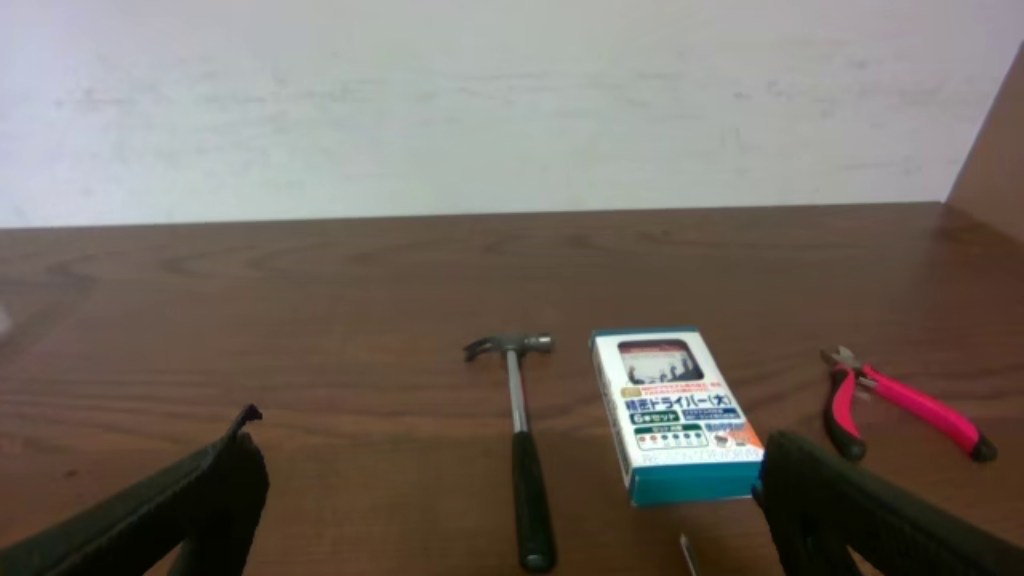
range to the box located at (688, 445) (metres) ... 0.28
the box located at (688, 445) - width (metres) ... 0.08
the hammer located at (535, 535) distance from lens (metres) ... 0.25
